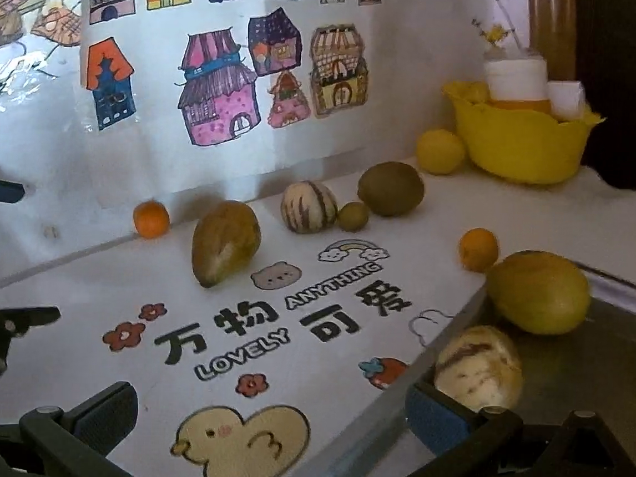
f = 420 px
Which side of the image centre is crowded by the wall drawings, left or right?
left
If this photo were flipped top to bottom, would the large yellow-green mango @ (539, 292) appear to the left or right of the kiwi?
right
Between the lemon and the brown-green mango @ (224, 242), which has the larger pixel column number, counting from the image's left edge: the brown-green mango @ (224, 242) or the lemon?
the lemon
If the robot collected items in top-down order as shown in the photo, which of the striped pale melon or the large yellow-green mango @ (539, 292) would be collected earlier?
the large yellow-green mango
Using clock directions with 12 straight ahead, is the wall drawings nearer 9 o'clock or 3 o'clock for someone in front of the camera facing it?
3 o'clock
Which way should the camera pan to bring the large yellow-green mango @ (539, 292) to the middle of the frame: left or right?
right
